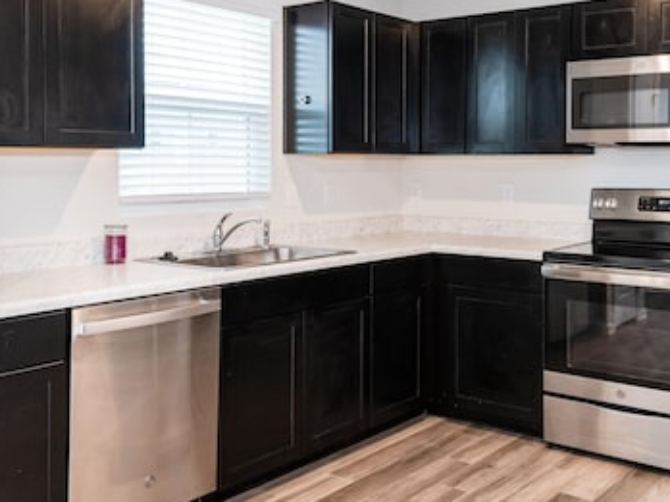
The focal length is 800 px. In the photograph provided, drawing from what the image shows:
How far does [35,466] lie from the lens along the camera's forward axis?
8.66ft

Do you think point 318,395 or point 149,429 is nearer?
point 149,429

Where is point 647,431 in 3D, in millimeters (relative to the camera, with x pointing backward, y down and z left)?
(-3458, 804, -1389)

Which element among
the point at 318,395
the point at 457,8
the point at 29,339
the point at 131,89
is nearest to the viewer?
the point at 29,339

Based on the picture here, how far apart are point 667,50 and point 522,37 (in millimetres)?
793

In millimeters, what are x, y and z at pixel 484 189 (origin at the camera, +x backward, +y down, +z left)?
(-4720, -372, -902)

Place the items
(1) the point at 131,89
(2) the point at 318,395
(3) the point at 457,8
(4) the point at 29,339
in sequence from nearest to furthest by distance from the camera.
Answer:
(4) the point at 29,339 → (1) the point at 131,89 → (2) the point at 318,395 → (3) the point at 457,8

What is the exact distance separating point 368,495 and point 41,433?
1329 mm

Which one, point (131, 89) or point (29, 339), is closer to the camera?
point (29, 339)

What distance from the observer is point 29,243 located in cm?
325

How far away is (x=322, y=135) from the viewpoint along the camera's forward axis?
4.07 metres

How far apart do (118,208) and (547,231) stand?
2.32m

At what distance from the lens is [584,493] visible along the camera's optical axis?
3284 millimetres

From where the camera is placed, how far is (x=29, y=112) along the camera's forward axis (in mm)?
2769

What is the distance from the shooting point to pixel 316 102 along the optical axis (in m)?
4.09

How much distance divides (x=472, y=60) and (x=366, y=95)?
2.07 feet

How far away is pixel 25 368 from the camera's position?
2.58 m

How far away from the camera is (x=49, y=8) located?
109 inches

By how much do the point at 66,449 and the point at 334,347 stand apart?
1.29 meters

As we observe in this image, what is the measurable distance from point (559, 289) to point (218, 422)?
166cm

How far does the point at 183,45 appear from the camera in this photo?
3.75 metres

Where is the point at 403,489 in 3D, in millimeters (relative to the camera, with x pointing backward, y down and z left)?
(-3377, 992, -292)

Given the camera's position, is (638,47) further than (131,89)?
Yes
